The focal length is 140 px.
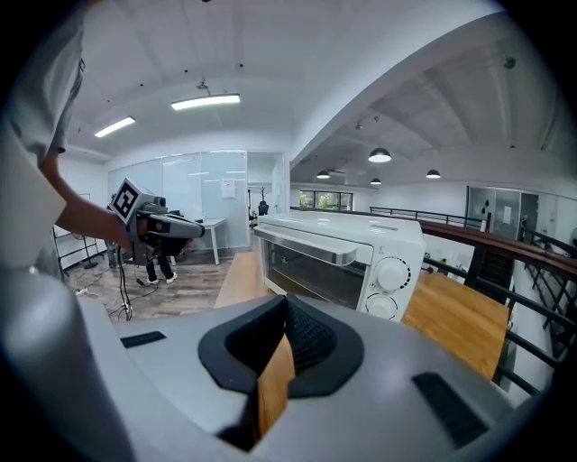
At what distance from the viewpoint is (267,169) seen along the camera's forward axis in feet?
13.895

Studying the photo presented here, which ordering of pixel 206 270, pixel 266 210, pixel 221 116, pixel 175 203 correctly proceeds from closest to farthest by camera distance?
pixel 206 270 → pixel 221 116 → pixel 175 203 → pixel 266 210

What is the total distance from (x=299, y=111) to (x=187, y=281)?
12.882 feet

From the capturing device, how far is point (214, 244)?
7.421 feet

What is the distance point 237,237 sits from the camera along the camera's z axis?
10.818 ft

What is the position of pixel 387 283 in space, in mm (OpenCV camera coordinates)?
(143, 82, 164)

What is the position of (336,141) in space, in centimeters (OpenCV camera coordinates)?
(148.6, -269.6, 368.8)

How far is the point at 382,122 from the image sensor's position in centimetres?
246.5

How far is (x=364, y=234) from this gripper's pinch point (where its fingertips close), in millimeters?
163

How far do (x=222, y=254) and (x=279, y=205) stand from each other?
6.780 ft

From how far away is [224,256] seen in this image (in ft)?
8.855

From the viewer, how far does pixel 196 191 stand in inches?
114.09

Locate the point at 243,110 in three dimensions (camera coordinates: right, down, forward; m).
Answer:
(-1.078, -2.791, 2.547)

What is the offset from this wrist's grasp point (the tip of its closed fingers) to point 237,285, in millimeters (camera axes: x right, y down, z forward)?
(-200, 180, 395)

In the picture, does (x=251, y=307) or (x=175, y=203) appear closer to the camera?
(x=251, y=307)

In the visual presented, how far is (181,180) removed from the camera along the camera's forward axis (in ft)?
9.075

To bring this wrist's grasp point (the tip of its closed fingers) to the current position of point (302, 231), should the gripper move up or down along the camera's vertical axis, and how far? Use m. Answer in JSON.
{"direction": "up", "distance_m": 0.044}

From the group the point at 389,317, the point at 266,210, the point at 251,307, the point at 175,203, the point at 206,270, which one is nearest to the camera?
the point at 251,307

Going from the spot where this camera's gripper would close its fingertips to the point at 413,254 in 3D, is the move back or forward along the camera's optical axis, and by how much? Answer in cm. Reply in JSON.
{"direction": "forward", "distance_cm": 3.8}

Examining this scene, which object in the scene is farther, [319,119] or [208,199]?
[208,199]

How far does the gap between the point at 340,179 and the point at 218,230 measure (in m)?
4.899

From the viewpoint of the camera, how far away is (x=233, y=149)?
9.579 ft

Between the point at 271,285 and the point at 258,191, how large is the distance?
202.47 inches

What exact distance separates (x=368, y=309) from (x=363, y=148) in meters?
5.273

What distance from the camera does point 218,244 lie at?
3.162m

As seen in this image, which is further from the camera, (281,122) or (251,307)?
(281,122)

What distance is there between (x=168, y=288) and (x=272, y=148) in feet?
11.682
